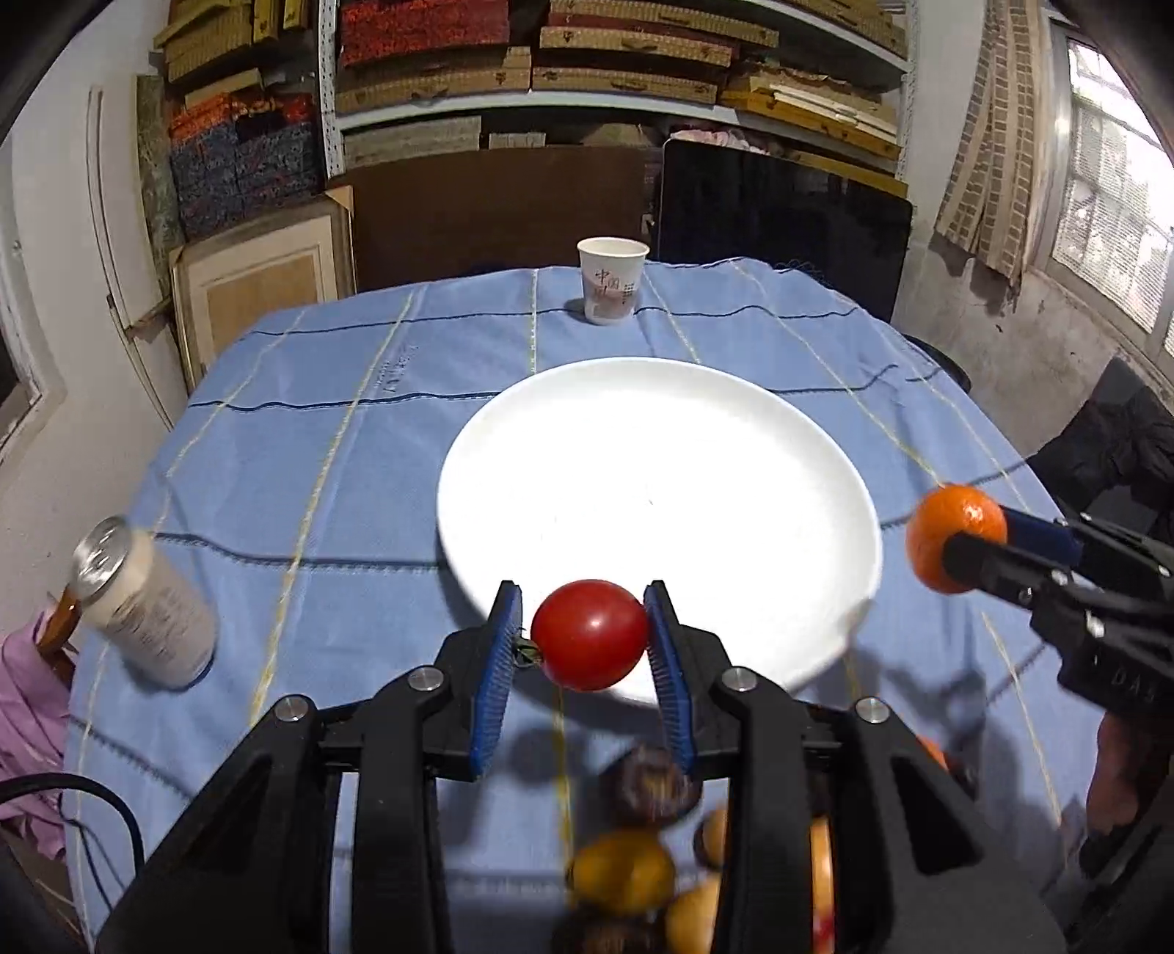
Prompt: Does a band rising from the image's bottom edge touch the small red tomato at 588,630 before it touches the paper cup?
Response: Yes

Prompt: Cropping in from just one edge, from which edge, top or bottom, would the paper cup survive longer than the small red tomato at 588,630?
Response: Bottom

